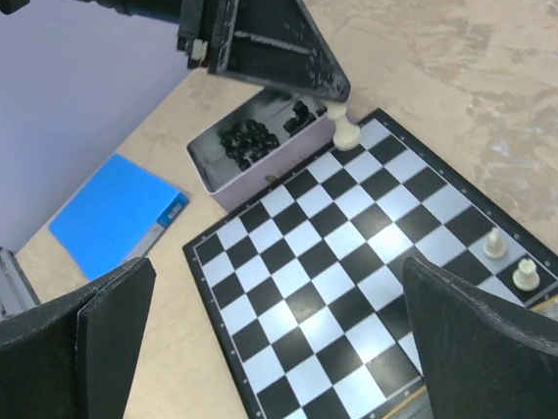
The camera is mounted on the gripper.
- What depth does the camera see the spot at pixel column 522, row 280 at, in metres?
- Approximately 0.321 metres.
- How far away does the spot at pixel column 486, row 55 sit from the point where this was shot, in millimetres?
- Approximately 490 millimetres.
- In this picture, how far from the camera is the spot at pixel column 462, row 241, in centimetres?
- Approximately 36.5 centimetres.
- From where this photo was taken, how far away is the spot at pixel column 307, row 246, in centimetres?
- Approximately 42.9 centimetres.
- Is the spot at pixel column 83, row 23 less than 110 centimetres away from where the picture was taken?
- Yes.
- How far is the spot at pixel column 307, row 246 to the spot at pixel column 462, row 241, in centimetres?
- Approximately 14.5 centimetres.
